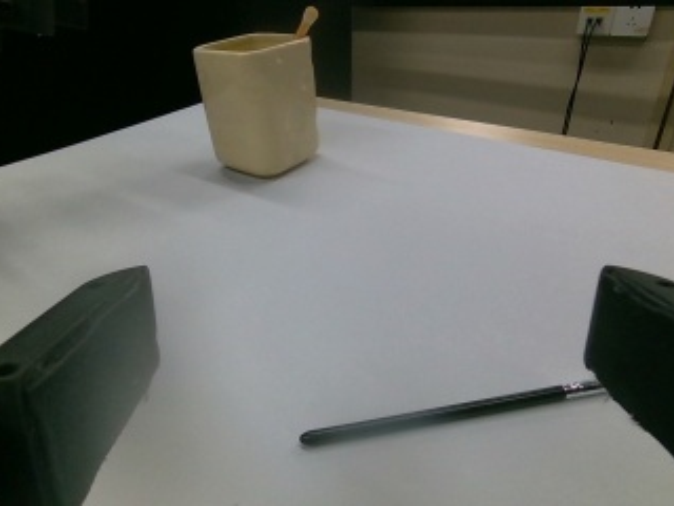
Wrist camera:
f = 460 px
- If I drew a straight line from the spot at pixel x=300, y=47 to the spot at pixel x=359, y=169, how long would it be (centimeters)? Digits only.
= 11.6
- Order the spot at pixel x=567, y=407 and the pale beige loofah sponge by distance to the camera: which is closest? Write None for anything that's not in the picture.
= None
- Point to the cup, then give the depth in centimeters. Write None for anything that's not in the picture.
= x=258, y=102, 37.4 centimeters
